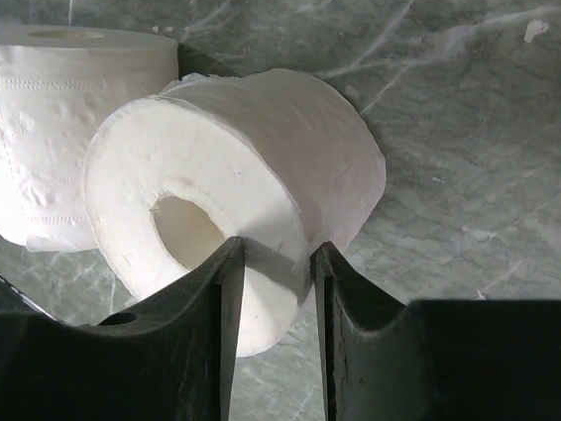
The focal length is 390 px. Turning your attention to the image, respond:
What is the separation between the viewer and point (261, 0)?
0.681 feet

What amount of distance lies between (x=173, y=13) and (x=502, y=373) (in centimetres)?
25.4

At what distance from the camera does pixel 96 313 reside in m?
0.414

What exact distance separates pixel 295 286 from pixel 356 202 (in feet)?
0.186

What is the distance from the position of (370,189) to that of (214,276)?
119mm

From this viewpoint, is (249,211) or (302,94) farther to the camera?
(302,94)

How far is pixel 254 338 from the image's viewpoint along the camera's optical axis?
16.9 cm

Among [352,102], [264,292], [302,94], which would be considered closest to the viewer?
[264,292]

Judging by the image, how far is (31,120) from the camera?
171 mm

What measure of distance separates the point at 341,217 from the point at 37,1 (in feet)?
0.887

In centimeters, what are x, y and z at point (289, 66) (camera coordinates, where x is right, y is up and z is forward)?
(0.5, 8.1, 21.6)

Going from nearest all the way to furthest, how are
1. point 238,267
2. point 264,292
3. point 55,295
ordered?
point 238,267
point 264,292
point 55,295

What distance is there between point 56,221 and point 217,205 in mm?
100

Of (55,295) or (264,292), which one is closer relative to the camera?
(264,292)

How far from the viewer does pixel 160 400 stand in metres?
0.063

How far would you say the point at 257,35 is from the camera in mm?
217

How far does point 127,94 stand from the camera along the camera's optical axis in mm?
180

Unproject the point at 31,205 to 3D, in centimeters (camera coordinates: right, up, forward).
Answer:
(-12.0, 0.2, 19.2)

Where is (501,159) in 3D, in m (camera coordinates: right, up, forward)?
(0.111, 0.025, 0.190)

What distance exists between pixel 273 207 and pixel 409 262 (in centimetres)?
13.4

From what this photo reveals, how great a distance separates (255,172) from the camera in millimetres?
131

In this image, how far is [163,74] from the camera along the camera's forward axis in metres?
0.203

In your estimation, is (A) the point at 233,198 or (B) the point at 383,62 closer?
(A) the point at 233,198
